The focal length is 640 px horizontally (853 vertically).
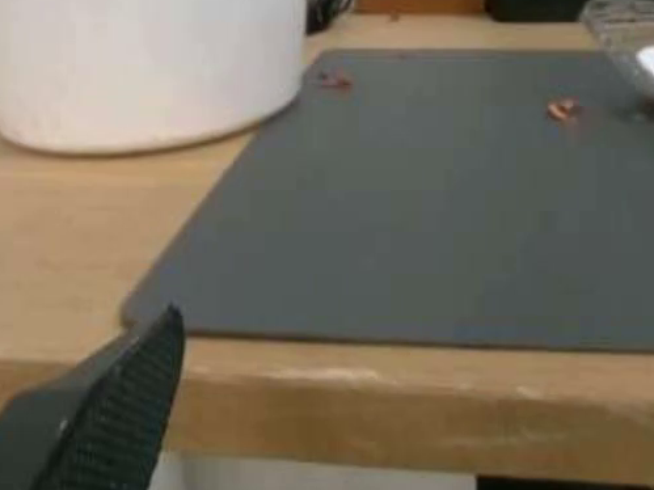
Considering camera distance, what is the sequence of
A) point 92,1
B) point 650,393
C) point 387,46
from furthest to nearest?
1. point 387,46
2. point 92,1
3. point 650,393

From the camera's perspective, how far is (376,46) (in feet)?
1.888

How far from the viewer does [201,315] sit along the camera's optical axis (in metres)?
0.220

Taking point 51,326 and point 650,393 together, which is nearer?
point 650,393

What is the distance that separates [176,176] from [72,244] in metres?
0.071

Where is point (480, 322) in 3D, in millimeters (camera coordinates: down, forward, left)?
(19, 201, -50)

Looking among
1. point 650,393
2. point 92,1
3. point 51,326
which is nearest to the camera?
point 650,393

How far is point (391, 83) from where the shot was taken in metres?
0.458

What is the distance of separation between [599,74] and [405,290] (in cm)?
30.3

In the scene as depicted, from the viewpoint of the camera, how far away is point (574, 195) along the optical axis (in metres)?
0.277

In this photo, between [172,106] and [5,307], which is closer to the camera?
[5,307]

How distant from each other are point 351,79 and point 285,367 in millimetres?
312

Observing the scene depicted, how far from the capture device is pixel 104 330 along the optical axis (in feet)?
0.730

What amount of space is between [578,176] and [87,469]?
0.260 meters

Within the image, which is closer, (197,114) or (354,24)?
(197,114)

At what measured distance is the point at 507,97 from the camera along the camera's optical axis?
414 mm

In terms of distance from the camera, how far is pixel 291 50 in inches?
15.68

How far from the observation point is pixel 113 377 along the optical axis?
9.7cm

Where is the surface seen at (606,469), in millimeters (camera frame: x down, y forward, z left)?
(48, 172, -79)

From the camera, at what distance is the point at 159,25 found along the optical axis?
13.03 inches

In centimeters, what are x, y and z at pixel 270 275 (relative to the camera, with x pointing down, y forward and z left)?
(0.9, 23.9, 2.0)

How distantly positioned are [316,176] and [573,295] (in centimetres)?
14.6

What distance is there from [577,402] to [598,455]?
14 millimetres
